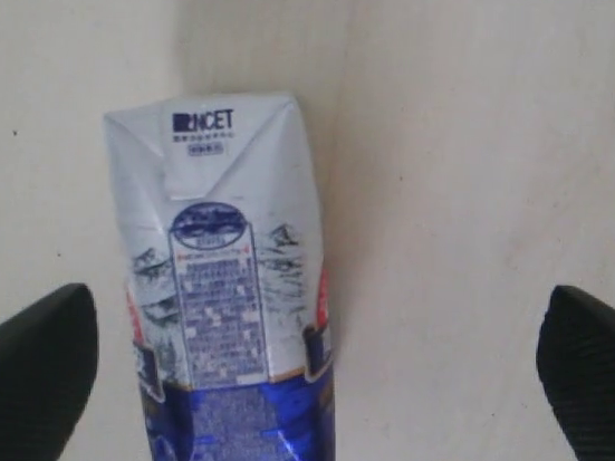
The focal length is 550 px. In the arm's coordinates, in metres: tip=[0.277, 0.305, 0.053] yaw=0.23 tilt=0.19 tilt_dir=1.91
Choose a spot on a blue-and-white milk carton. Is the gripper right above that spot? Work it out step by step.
Blue-and-white milk carton: at (220, 313)
Where the gripper would land: (323, 301)
Error right in the picture: about -0.023 m
Error up in the picture: about 0.000 m
Picture right, in the arm's axes = (cos(yaw), sin(yaw)) = (cos(0.23), sin(0.23)) = (0.974, 0.228)
Picture up, in the arm's axes = (-sin(yaw), cos(yaw)) = (-0.228, 0.974)
Move = error right * picture right + error up * picture up = -0.023 * (0.974, 0.228) + 0.000 * (-0.228, 0.974) = (-0.022, -0.005) m
Target = tip + move = (0.277, 0.305) + (-0.022, -0.005) = (0.255, 0.300) m
Distance to move = sqrt((-0.022)^2 + (-0.005)^2) = 0.023 m
Lined up (within 0.02 m)? 0.023 >= 0.02, so no
